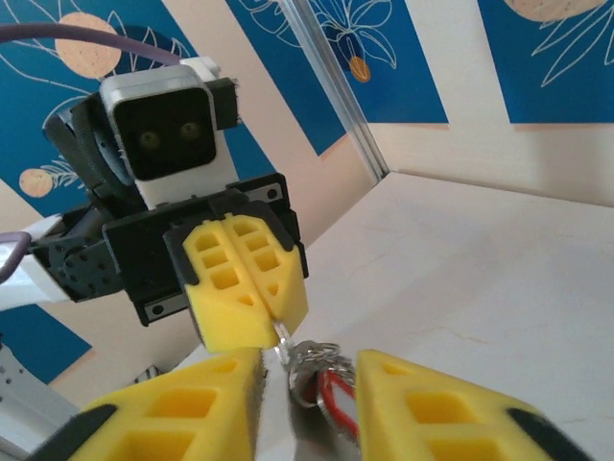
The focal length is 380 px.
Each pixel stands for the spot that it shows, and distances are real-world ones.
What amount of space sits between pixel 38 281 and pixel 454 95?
0.652m

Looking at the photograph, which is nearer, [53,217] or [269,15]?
[53,217]

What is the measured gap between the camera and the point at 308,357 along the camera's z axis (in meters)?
0.146

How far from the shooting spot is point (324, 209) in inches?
37.80

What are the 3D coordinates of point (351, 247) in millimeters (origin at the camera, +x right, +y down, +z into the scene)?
(98, 35, 796)

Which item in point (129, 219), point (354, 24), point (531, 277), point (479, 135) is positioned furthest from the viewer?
point (354, 24)

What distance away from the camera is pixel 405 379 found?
74mm

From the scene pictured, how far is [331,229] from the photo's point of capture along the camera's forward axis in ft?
2.930

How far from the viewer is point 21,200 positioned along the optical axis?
2.149 ft

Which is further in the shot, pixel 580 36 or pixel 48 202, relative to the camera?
pixel 48 202

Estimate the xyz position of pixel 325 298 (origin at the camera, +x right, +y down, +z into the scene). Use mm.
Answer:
(39, 128, 717)

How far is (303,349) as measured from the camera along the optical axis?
5.81 inches

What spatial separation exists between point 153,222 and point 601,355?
0.479 meters

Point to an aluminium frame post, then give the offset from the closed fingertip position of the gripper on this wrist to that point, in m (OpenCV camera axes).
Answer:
(336, 86), offset (0.071, -0.365, 0.776)

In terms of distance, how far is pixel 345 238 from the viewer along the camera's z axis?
0.831 metres

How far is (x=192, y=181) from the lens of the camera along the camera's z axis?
7.64 inches

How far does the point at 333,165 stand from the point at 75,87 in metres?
0.561

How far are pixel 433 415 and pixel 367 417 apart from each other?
0.014 meters
